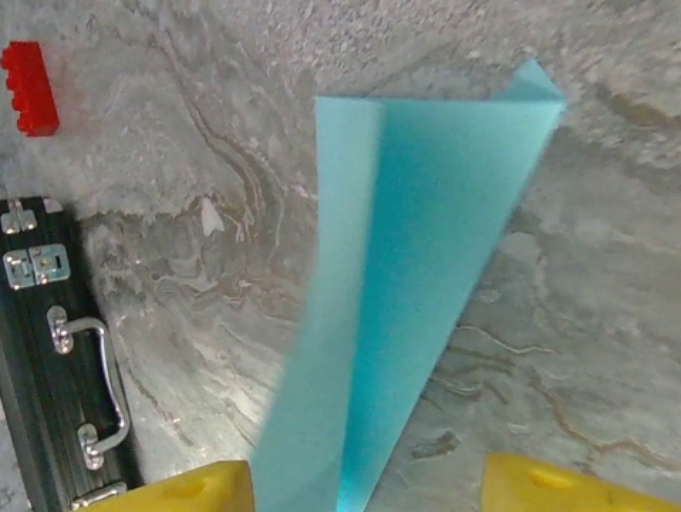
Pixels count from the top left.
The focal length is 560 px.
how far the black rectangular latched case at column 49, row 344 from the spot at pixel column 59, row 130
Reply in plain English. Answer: About 0.165 m apart.
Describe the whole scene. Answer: A folded light-blue sheet stands out in the middle of a grey, marble-patterned surface. A red toy brick and part of a black case with silver hardware are on the left. Two yellow gripper fingers show at the bottom edge.
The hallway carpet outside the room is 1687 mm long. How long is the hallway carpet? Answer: 1687 mm
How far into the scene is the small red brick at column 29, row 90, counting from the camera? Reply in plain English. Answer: Maybe 0.422 m.
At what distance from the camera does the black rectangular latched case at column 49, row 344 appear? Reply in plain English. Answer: About 0.421 m from the camera.
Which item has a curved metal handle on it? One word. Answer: Case
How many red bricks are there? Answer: Just one
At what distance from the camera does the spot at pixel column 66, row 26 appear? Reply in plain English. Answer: Maybe 0.372 m.
